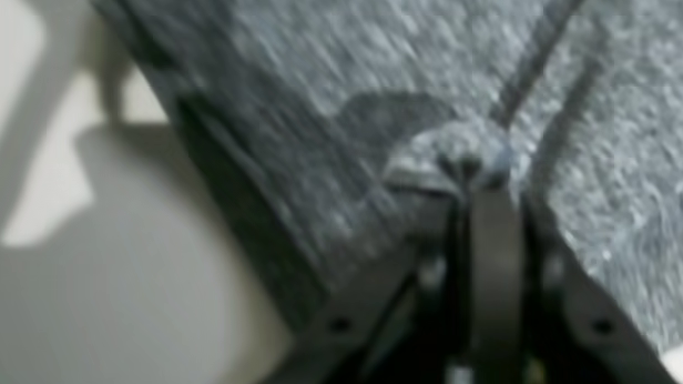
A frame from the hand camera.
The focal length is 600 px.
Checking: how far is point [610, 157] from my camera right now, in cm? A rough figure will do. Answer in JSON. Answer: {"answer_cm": 15}
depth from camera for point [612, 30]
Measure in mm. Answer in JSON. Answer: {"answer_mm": 148}
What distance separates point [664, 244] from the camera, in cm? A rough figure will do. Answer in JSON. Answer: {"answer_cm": 15}
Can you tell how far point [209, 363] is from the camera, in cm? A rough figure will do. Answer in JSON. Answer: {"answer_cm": 19}
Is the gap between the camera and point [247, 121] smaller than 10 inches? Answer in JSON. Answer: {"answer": true}
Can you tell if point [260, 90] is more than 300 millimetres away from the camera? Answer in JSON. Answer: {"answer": false}
